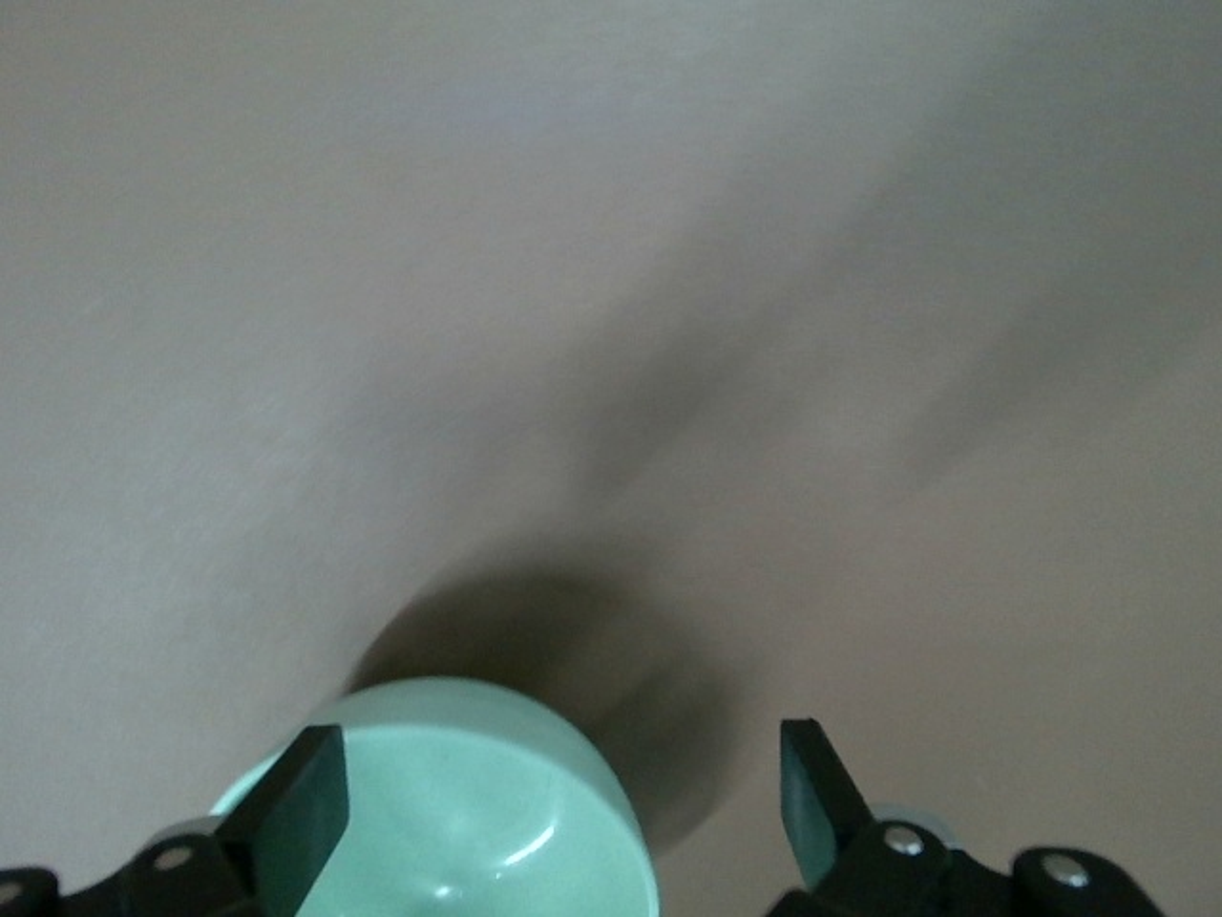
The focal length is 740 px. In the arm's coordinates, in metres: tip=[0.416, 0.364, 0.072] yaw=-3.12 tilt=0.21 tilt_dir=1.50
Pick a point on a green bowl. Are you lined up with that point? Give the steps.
Green bowl: at (485, 810)
Where the gripper would land: (583, 572)
Error right in the image ≈ -0.032 m
Error up in the image ≈ -0.071 m
Image right, in the arm's axes = (cos(yaw), sin(yaw)) = (cos(-3.12), sin(-3.12)) = (-1.000, -0.022)
Image up, in the arm's axes = (-sin(yaw), cos(yaw)) = (0.022, -1.000)
Move = error right · image right + error up · image up = -0.032 · (-1.000, -0.022) + (-0.071) · (0.022, -1.000) = (0.030, 0.072) m
Goal = tip + move = (0.416, 0.364) + (0.030, 0.072) = (0.446, 0.436) m
Length of the move = √(0.030² + 0.072²) = 0.078 m
Lined up (within 0.02 m)? 0.078 ≥ 0.02, so no
